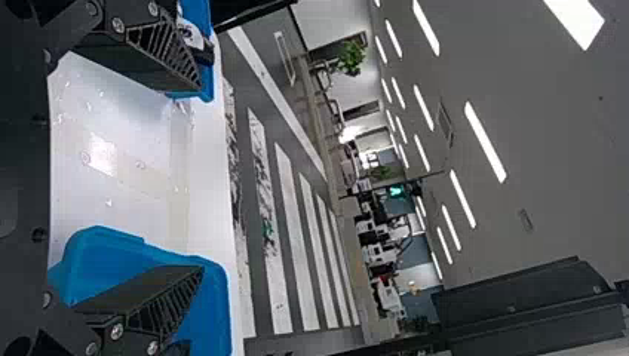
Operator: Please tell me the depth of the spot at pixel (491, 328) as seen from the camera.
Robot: 1.36 metres
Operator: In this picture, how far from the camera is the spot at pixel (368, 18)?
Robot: 8.23 metres
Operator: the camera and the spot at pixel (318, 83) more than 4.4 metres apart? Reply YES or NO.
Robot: YES
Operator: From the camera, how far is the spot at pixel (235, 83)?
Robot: 3.34 metres
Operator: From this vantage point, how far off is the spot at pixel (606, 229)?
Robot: 2.60 metres
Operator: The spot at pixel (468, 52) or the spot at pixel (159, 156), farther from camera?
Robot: the spot at pixel (468, 52)
